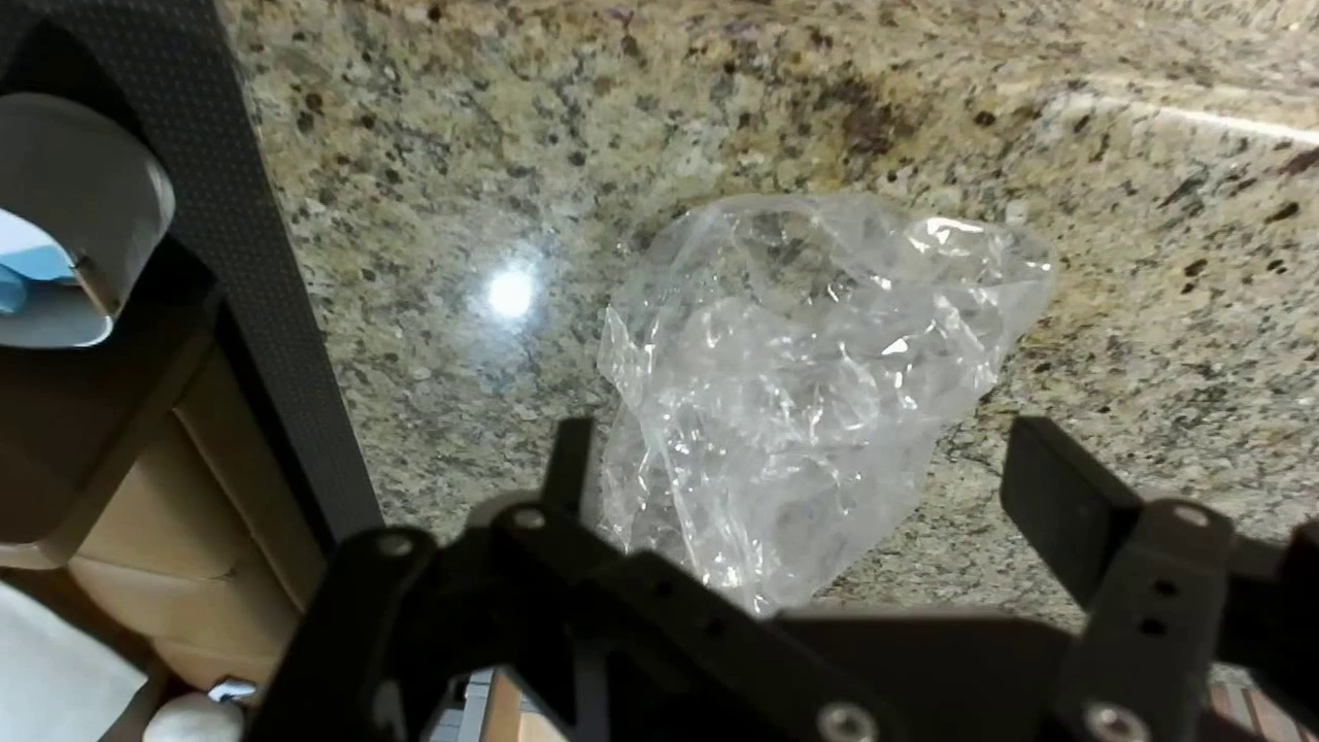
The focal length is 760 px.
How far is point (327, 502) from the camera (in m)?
2.43
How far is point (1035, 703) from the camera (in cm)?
8.1
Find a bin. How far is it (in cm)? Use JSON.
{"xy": [93, 195], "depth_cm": 135.7}
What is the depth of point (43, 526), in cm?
133.6
